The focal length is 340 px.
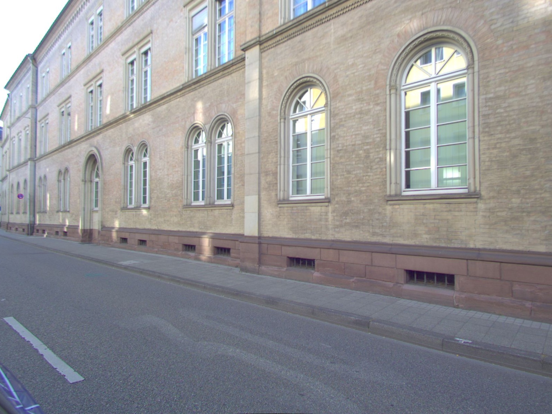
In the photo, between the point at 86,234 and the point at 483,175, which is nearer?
the point at 483,175

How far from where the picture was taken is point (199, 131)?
1191 centimetres

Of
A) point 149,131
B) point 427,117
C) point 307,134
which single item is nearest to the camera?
point 427,117

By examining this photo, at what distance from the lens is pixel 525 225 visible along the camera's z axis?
4.96m

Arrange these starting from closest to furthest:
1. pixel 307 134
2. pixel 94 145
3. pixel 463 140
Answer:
1. pixel 463 140
2. pixel 307 134
3. pixel 94 145

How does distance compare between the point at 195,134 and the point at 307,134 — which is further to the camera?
the point at 195,134

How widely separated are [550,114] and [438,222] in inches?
83.8

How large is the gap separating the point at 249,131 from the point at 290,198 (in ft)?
7.10

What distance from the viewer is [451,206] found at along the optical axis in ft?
18.7

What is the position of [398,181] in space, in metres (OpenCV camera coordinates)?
(2.28, -0.46, 6.40)

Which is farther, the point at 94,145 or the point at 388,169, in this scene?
the point at 94,145

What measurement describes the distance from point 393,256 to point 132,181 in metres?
12.7

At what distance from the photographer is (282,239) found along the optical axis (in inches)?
327

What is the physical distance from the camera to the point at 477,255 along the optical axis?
5.35m

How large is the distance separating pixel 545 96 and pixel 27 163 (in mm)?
33625

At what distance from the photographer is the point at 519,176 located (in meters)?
5.05

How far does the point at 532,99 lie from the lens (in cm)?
499

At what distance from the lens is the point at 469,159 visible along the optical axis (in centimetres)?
610

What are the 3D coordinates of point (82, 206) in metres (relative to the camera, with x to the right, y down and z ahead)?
(-10.85, -0.05, 19.42)

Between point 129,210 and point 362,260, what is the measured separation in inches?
459

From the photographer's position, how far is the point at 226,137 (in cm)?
1077

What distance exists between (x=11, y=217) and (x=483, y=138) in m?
39.6

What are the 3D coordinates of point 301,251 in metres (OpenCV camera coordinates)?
(0.57, 0.97, 7.80)
